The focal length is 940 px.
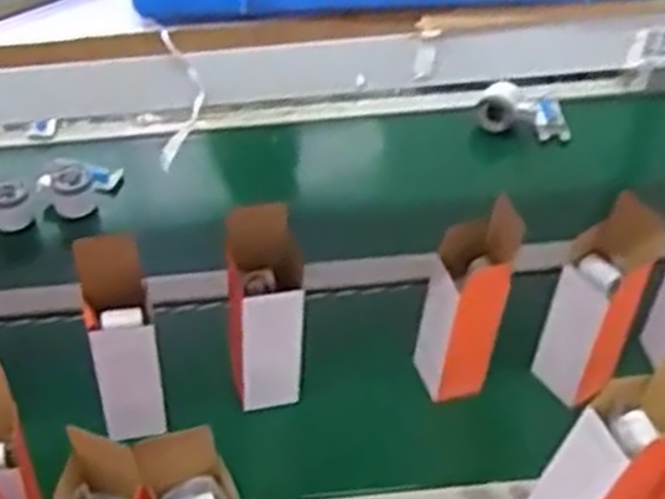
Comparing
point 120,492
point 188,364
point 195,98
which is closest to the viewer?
point 195,98

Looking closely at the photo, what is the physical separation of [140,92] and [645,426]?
0.498 m

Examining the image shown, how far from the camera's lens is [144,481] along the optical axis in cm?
75.3

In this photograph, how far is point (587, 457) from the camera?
2.752 feet

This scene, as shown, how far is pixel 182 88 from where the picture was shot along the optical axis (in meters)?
0.613

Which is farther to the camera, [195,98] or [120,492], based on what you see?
[120,492]

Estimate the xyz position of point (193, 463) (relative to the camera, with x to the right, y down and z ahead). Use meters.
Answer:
(-0.114, 0.176, 0.763)

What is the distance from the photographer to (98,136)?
56.43 inches

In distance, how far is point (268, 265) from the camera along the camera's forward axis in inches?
37.71

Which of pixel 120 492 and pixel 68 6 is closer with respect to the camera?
pixel 68 6

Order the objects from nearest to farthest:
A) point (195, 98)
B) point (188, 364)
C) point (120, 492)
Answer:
1. point (195, 98)
2. point (120, 492)
3. point (188, 364)

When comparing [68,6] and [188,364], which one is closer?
[68,6]

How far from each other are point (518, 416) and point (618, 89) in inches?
24.11

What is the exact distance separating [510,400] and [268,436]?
323 millimetres

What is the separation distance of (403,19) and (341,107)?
86.4 centimetres

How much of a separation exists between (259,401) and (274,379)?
0.036m

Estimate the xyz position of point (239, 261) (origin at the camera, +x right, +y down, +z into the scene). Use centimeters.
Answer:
(-9.5, 1.3, 95.4)

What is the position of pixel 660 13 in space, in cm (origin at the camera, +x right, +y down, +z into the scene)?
(20.4, -14.8, 63.2)

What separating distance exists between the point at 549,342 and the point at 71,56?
694 mm

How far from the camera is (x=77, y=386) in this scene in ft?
3.764

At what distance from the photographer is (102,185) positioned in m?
1.317

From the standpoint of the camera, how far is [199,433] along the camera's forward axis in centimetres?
75.2

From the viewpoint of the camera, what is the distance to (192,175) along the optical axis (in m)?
1.500
